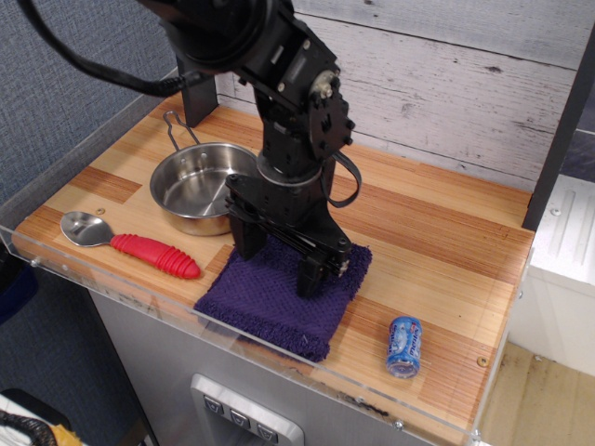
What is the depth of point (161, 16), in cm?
21.4
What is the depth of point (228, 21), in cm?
21.0
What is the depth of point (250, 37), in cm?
21.7
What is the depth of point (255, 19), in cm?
21.3
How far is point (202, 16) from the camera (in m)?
0.20
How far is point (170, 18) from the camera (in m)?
0.21
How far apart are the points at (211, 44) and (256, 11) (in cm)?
2.1
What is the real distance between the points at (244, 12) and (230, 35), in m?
0.01
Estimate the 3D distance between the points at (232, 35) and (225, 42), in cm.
0.4
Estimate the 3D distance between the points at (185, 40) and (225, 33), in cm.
2.1
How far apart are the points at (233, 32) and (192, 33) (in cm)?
1.9
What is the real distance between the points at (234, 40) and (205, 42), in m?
0.01
